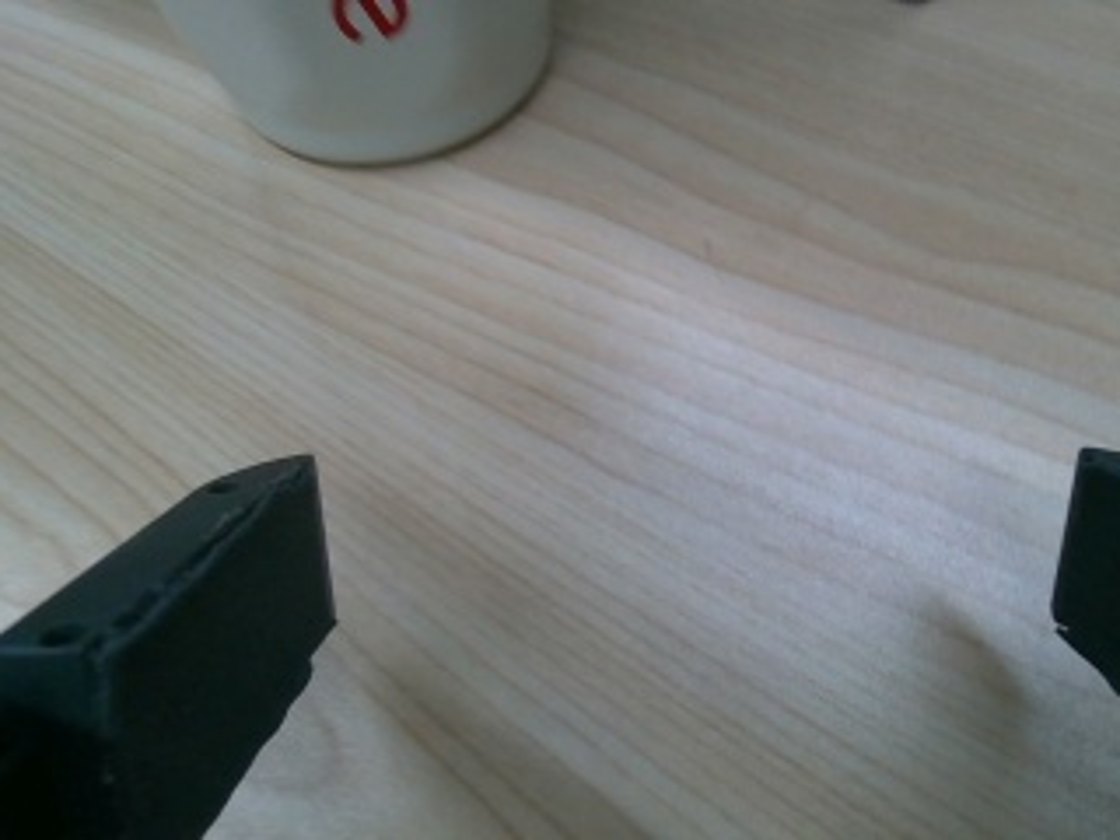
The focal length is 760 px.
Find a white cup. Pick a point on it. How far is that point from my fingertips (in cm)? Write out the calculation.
Where the fingertips would meet: pixel (685, 463), depth ≈ 11.2 cm
White cup: pixel (365, 78), depth ≈ 13.2 cm
Ahead = object depth - fingertip depth = 13.2 - 11.2 = 2.0 cm
Right of the fingertips ≈ -5.4 cm
Down from the fingertips ≈ -6.6 cm
Straight-line distance = sqrt(ahead^2 + right^2 + down^2) = sqrt(2.0^2 + (-5.4)^2 + (-6.6)^2) = 8.8 cm
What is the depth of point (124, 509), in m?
0.117
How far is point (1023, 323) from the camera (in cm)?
13.1
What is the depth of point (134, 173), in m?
0.152
